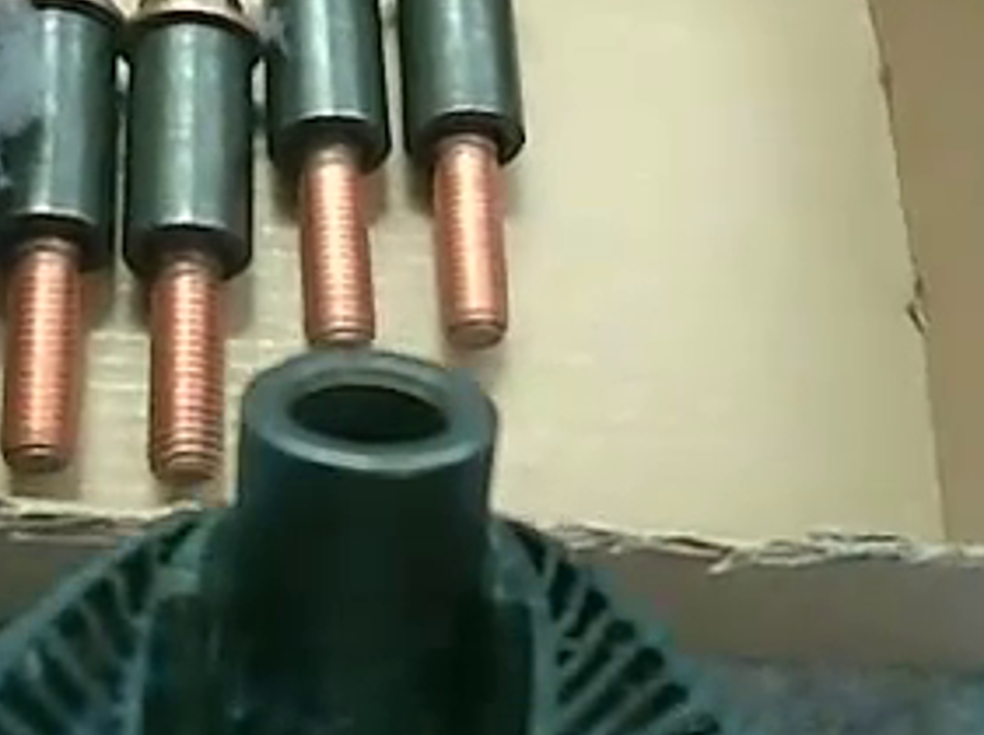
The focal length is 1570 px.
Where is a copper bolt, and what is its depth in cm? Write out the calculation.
Position in the image: (190, 288)
Endpoints: (185, 253), (185, 481)
Size in the image = 481 − 253 = 228 px
Real size ≈ 3.1 cm
Distance = focal length × real size ÷ size in the image = 1570 × 3.1 ÷ 228 = 21.3 cm
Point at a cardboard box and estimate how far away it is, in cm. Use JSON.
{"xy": [835, 379], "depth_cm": 22.8}
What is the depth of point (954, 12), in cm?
23.1
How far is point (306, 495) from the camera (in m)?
0.105
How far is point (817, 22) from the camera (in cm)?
26.1
